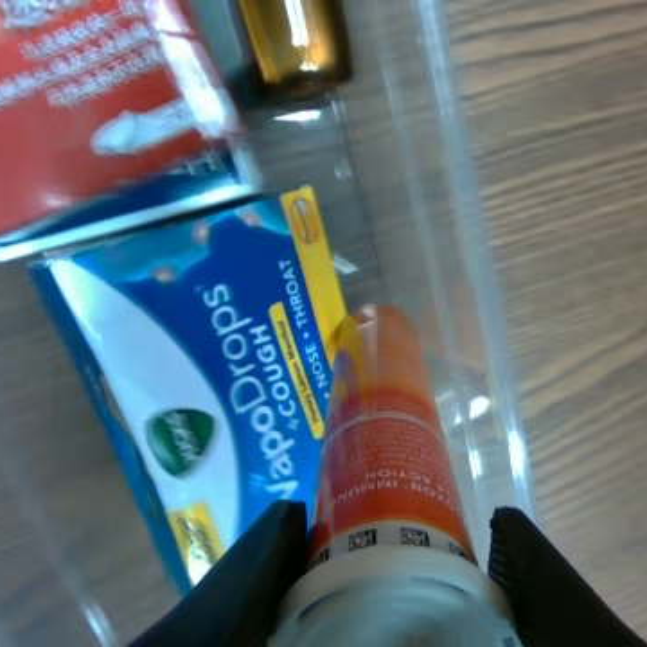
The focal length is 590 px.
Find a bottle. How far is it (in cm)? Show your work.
Position in the image: (297, 35)
Endpoints: (255, 52), (346, 37)
Size in the image = √((346 - 255)² + (52 - 37)²) = 92 px
Physical size ≈ 2.3 cm
Distance = focal length · physical size / size in the image = 590 · 2.3 / 92 = 14.8 cm
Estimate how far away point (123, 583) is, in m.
0.24
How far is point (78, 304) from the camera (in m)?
0.18
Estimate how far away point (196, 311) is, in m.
0.18
